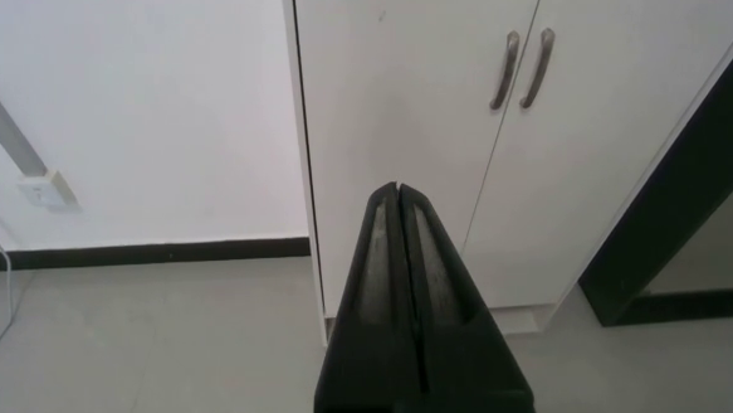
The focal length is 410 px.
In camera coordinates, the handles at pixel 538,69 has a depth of 43 centimetres.
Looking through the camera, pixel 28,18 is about 61 centimetres away.
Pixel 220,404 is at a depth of 78 centimetres.
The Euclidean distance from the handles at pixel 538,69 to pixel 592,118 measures 12 centimetres.
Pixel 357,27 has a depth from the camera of 38 centimetres.
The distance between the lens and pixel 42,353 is 85 centimetres.
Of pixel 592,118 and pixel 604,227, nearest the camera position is pixel 592,118.
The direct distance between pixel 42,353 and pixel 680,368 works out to 133 centimetres.
